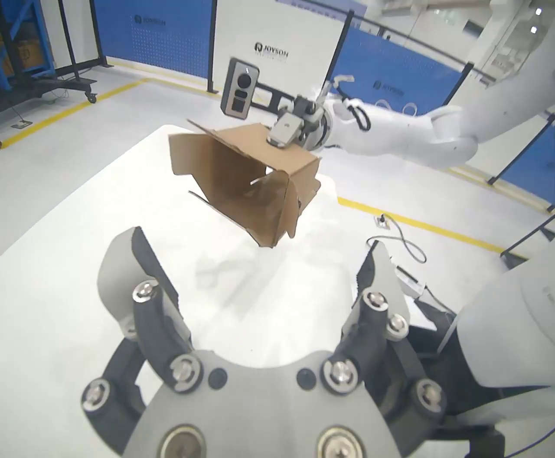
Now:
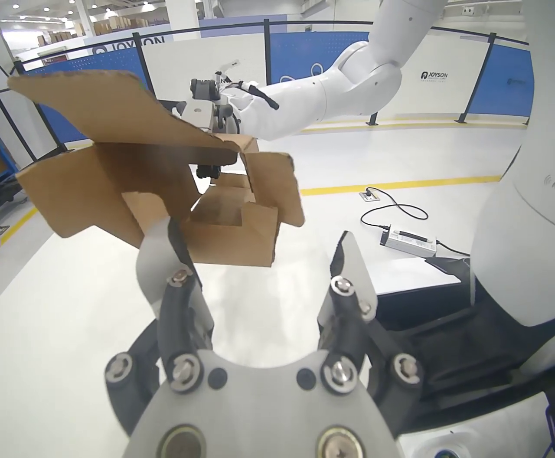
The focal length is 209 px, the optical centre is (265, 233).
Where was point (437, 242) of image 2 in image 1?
[425, 287]
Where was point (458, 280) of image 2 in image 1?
[435, 328]
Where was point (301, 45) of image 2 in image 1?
[375, 50]
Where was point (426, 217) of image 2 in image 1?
[424, 260]
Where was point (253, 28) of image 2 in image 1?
[332, 13]
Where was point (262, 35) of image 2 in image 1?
[341, 26]
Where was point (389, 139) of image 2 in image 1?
[419, 174]
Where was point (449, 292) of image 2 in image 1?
[423, 335]
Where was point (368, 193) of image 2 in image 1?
[382, 219]
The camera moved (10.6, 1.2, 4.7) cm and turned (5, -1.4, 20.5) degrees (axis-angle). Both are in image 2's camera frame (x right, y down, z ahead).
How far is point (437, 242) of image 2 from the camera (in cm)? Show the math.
In image 1: (425, 287)
Lens distortion: too large to triangulate
Estimated depth ≈ 115.7 cm
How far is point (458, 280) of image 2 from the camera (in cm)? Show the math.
In image 1: (435, 328)
Lens distortion: too large to triangulate
Estimated depth ≈ 59.4 cm
